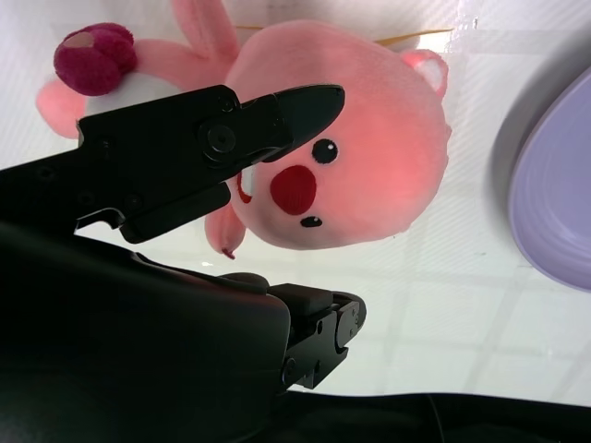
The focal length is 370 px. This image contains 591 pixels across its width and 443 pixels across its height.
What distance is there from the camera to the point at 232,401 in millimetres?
76

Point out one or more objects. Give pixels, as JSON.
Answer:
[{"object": "doll", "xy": [360, 157]}]

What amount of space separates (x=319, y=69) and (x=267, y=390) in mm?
115

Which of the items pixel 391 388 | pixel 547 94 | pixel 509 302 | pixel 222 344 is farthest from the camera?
pixel 391 388

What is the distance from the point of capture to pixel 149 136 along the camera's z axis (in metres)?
0.074

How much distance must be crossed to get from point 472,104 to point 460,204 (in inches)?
2.87

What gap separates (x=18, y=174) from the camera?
0.199ft

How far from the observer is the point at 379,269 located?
0.311 meters

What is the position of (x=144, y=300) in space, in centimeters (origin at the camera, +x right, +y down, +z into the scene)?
(-2.6, 1.3, 6.2)

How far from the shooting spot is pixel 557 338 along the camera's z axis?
0.331m

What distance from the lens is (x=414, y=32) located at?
0.661ft

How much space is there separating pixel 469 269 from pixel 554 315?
0.314 ft

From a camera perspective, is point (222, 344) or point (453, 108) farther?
point (453, 108)

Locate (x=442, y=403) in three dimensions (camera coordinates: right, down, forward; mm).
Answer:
(267, 332, 666)

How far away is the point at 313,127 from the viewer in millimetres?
102

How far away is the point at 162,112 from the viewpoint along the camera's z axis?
0.076 metres

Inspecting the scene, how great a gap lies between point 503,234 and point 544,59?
12.5cm

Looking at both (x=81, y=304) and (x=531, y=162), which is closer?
(x=81, y=304)
